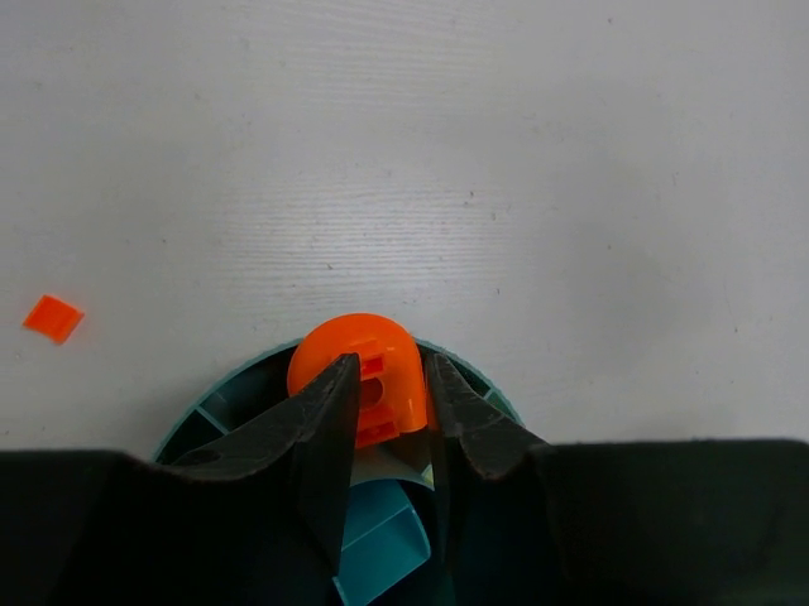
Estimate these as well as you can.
the small orange brick side relative to gripper (left/right): left
the rounded orange lego distance (gripper tips): 2 centimeters
